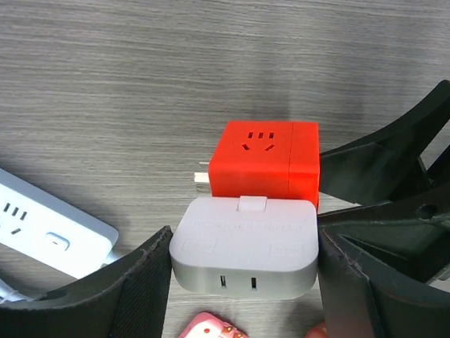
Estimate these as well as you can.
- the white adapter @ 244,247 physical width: 0.060 meters
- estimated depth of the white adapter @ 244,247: 0.128 meters
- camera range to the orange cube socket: 0.165 meters
